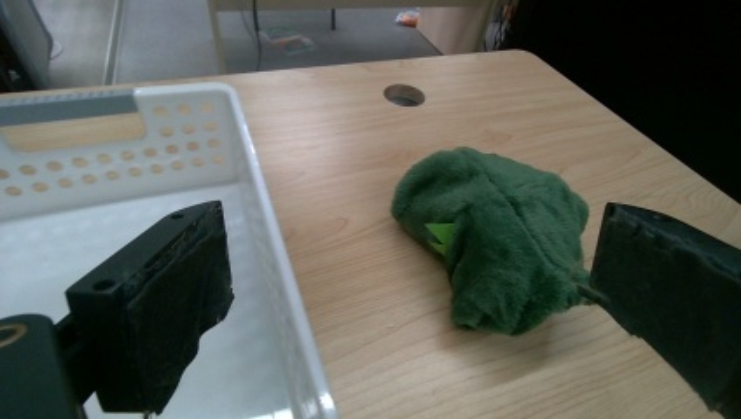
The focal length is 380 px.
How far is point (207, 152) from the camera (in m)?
0.295
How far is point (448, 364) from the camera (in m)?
0.235
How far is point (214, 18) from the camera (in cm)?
142.1
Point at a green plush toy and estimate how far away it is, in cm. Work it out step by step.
Location: (491, 212)
Opposite edges: (455, 149), (549, 315)
Span in pixels = sqrt((549 - 455)**2 + (315 - 149)**2) = 191 px
Real span ~ 12.4 cm
Distance = focal length * real span / span in pixels = 380 * 12.4 / 191 = 24.7 cm
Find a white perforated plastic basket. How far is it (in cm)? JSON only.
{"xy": [91, 182], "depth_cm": 27.4}
